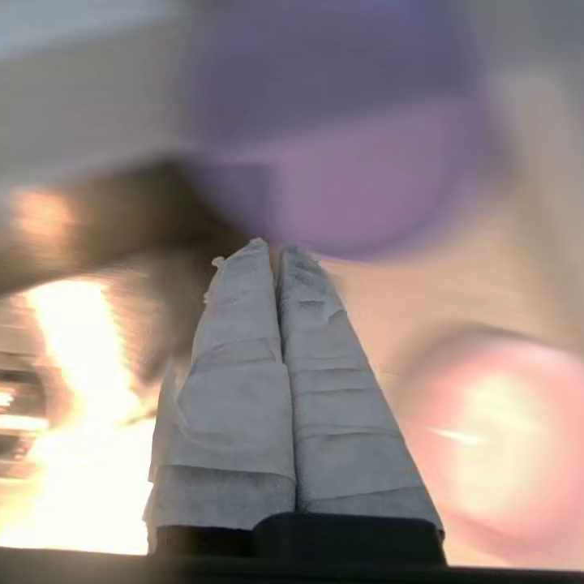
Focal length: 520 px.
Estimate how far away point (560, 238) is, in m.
0.34
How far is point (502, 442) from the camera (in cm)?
33.8
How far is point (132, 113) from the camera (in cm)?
35.2
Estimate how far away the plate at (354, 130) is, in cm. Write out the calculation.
True size ~ 19.8 cm
Edge pixels: (201, 130), (482, 130)
Size in pixels = 482 - 201 = 281 px
Depth = focal length * true size / size in pixels = 520 * 19.8 / 281 = 36.6 cm
